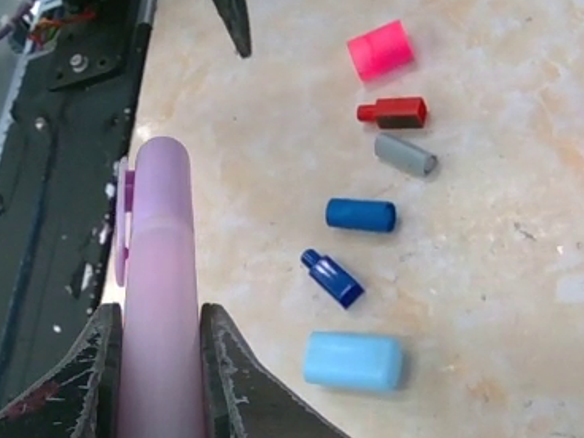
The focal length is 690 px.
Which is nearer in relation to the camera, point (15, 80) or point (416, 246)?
point (416, 246)

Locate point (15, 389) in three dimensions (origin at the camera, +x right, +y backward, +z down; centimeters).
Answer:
(-16.2, -38.3, 10.1)

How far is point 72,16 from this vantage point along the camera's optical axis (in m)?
0.53

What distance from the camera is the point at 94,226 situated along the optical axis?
42.3cm

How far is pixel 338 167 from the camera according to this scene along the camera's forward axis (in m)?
0.37

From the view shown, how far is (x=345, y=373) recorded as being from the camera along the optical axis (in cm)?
29.8

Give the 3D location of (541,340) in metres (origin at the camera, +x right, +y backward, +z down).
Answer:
(0.098, -0.292, 0.049)

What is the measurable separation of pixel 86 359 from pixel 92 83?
42.0 centimetres

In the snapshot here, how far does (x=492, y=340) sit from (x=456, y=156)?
9.4 cm

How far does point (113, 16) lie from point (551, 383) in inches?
15.37

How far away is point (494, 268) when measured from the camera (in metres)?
0.31

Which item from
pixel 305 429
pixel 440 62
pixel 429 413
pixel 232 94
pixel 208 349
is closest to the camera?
pixel 305 429

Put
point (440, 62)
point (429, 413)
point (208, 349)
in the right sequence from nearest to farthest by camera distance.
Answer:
point (208, 349), point (429, 413), point (440, 62)

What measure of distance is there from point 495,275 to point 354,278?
0.06 meters

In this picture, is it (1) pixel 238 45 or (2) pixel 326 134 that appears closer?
(1) pixel 238 45

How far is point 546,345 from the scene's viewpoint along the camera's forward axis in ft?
0.95

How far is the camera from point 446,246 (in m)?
0.33

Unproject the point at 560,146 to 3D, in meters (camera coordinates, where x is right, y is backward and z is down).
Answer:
(0.119, -0.329, -0.032)

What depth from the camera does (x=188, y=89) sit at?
1.479ft

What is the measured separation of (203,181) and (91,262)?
0.281 ft

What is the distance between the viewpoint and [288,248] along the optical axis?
36.1 cm

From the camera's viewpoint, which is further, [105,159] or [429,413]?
[105,159]

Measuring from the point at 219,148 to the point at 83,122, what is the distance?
12.4cm
